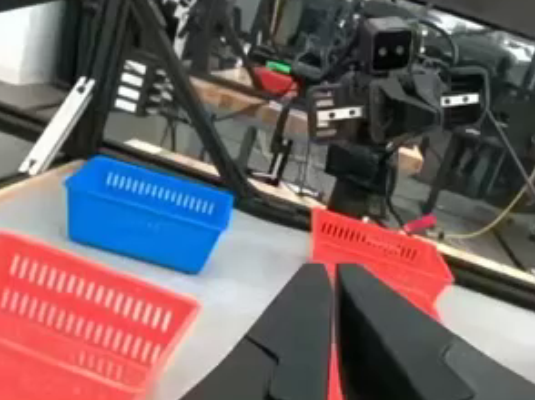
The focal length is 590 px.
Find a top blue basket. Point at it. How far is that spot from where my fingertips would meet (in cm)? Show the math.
Where the fingertips would meet: at (345, 293), depth ≈ 10.9 cm
Top blue basket: at (148, 215), depth ≈ 52.4 cm
Ahead = object depth - fingertip depth = 52.4 - 10.9 = 41.5 cm
Right of the fingertips ≈ -13.4 cm
Down from the fingertips ≈ 0.2 cm
Total distance = √(ahead² + right² + down²) = √(41.5² + (-13.4)² + 0.2²) = 43.6 cm
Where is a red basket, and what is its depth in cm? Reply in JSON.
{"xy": [393, 264], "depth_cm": 58.2}
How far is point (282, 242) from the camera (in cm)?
70.7
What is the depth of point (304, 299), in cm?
8.7
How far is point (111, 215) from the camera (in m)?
0.525
